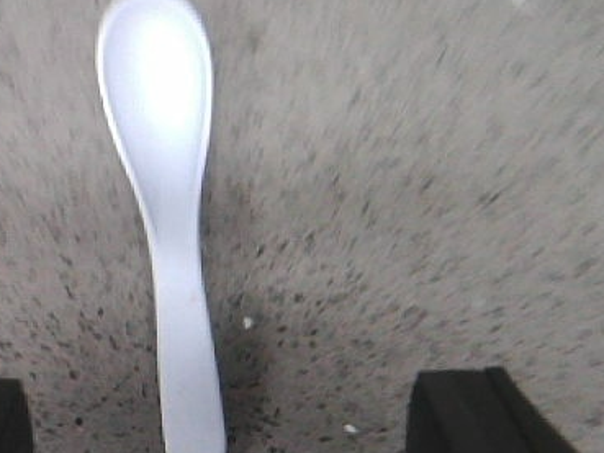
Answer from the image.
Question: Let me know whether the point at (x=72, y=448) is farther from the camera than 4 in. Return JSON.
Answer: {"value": true}

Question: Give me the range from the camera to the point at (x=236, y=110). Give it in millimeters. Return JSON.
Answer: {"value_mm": 286}

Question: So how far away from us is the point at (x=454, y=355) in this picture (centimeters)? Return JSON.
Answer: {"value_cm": 27.2}

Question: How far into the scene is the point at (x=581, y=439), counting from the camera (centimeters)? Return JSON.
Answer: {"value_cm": 26.9}

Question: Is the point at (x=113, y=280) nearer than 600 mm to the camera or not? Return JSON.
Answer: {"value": true}

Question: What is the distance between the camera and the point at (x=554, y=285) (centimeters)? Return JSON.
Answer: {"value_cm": 28.3}

